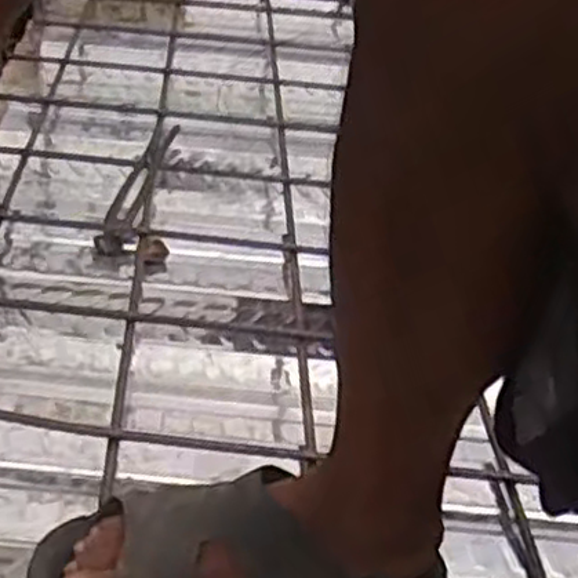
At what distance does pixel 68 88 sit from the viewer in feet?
4.689

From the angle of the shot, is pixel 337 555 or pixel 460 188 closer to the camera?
pixel 460 188

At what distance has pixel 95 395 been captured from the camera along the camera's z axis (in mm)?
840

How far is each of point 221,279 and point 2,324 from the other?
0.224 meters

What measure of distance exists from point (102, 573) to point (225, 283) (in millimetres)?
443

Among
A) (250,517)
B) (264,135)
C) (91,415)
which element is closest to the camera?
(250,517)

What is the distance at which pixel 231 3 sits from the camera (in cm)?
174.4

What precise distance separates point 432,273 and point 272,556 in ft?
0.794

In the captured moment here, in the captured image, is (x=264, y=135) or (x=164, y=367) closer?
(x=164, y=367)

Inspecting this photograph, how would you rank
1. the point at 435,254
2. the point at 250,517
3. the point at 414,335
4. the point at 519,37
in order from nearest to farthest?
the point at 519,37, the point at 435,254, the point at 414,335, the point at 250,517

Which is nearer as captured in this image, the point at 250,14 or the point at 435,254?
the point at 435,254

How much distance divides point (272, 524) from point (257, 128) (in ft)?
2.629

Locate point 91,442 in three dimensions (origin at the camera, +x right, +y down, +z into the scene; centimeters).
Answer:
(-15.1, 11.7, 70.9)

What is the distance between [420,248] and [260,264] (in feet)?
1.982

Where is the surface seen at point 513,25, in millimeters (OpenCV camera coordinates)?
(65, -77, 288)

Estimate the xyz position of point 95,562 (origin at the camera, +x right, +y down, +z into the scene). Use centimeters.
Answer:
(-11.7, 16.6, 56.3)

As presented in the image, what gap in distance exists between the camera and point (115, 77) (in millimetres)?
1463

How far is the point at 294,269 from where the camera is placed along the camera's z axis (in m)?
0.968

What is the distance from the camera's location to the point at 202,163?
1.199 metres

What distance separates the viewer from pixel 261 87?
1434 mm

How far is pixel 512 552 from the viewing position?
27.49 inches

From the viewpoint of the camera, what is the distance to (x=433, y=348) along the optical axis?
1.413 feet

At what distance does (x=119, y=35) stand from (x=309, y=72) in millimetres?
303
